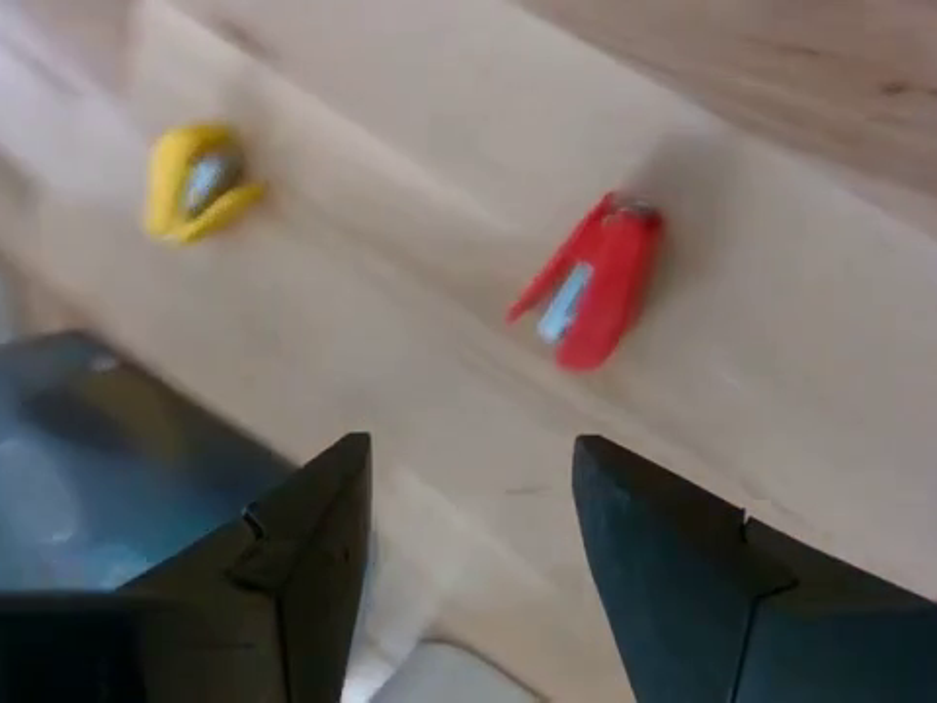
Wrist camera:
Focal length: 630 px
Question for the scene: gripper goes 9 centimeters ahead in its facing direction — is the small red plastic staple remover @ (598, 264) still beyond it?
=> No.
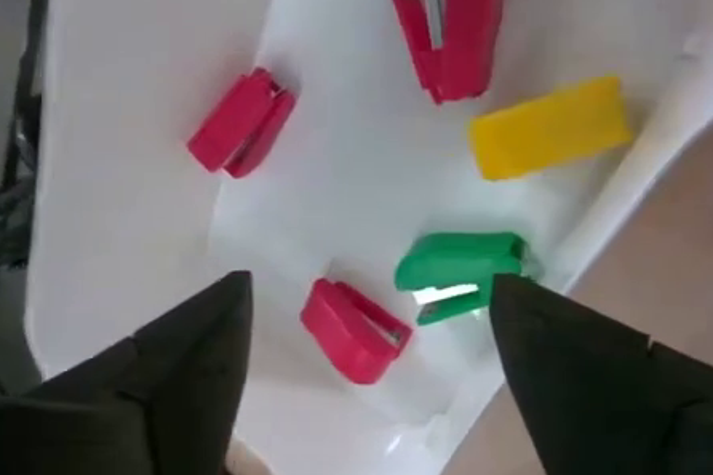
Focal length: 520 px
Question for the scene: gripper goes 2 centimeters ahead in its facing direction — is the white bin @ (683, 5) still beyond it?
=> Yes.
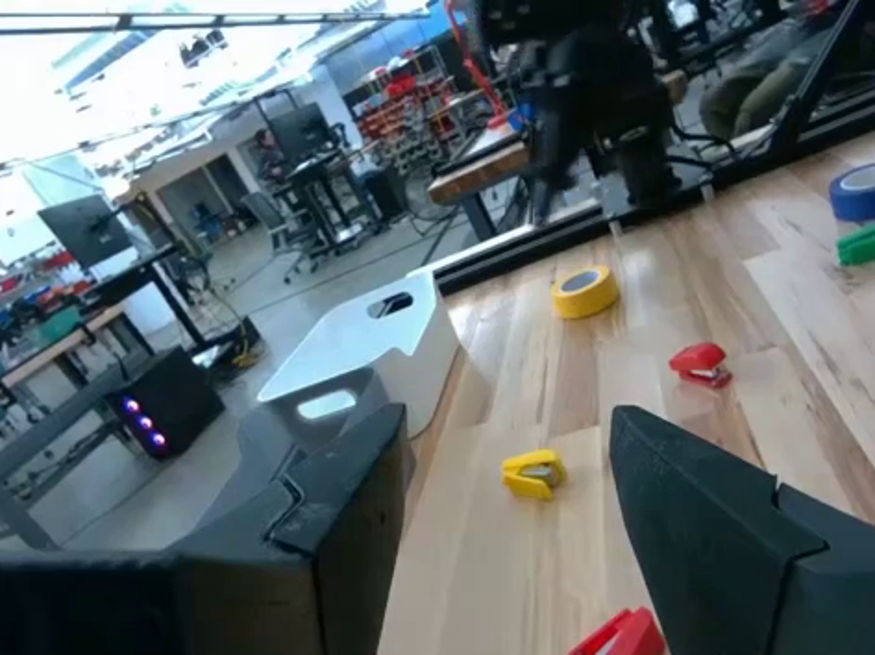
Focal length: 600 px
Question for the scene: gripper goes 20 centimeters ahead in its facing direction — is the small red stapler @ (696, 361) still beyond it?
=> Yes.
